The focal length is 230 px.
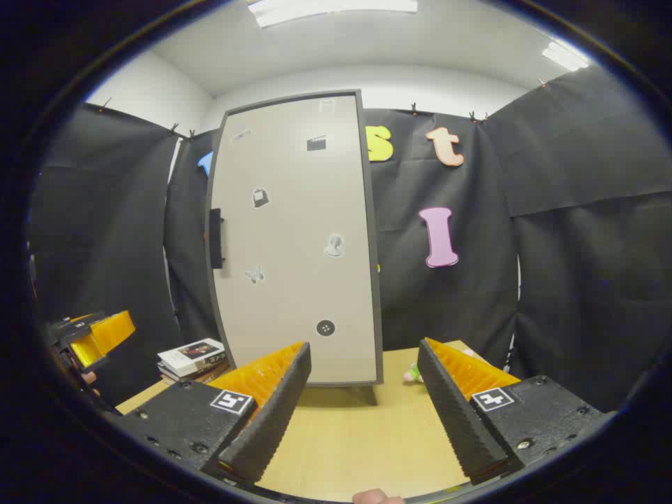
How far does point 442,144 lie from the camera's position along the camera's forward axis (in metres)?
1.002

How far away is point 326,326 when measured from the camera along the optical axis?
1.498 ft

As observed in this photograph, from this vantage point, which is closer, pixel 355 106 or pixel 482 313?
pixel 355 106

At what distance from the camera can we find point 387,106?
1.105m

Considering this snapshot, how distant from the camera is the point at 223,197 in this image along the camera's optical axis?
1.570ft

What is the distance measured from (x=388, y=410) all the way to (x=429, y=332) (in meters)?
0.676

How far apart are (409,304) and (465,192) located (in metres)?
0.715

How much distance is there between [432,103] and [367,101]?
0.430 meters

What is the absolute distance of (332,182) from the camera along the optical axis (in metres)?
0.457

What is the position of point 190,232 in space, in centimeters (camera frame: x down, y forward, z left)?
(-11.8, 100.1, 76.9)

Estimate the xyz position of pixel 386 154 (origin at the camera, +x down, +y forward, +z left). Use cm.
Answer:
(-59.4, 107.0, -25.8)

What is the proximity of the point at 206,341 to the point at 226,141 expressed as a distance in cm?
83.5

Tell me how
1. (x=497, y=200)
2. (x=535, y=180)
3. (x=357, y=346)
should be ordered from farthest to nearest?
(x=497, y=200)
(x=535, y=180)
(x=357, y=346)

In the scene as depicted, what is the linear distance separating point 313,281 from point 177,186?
116.3 cm

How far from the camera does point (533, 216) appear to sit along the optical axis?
2.470ft

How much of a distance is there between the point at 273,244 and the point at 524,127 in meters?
1.244

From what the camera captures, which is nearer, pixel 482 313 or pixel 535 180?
pixel 535 180

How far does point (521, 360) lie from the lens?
2.684 ft

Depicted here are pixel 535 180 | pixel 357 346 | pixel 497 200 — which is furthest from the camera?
pixel 497 200

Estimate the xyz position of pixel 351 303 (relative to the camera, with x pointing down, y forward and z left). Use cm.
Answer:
(12.1, 45.2, -3.0)

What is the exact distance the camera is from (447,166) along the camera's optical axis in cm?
100.7

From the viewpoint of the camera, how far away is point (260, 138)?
1.561 feet

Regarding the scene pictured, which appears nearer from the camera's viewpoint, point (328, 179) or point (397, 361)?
point (328, 179)
